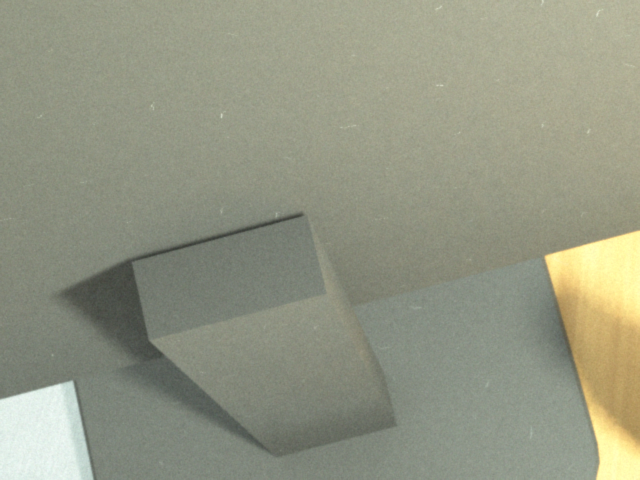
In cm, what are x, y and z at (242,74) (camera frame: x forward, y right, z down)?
(43.0, -1.8, -3.9)

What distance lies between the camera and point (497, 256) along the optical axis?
66.1 cm

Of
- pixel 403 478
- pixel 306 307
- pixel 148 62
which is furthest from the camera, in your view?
pixel 403 478

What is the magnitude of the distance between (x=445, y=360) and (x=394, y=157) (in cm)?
29.8

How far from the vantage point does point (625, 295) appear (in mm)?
815

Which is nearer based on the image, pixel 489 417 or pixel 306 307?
pixel 306 307

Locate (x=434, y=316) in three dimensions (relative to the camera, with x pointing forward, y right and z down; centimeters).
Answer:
(81.1, 5.1, 3.4)

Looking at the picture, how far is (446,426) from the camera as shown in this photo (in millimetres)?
799

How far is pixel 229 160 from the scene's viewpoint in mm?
487

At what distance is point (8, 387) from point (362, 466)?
0.189m

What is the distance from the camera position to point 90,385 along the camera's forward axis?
82.2cm

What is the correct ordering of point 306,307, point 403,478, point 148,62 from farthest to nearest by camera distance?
point 403,478 > point 306,307 > point 148,62

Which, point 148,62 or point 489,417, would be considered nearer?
point 148,62

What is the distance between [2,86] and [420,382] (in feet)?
1.408

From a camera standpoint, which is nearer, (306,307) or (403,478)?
(306,307)

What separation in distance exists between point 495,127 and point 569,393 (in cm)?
30.3

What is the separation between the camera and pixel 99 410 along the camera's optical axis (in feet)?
2.686

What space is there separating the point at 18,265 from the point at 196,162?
0.079 m

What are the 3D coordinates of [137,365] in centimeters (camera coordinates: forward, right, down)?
(82.2, -8.2, 5.7)

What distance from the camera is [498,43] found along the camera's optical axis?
45.1cm

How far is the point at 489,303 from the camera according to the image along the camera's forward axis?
81.0 cm

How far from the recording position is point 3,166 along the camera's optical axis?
1.478 feet
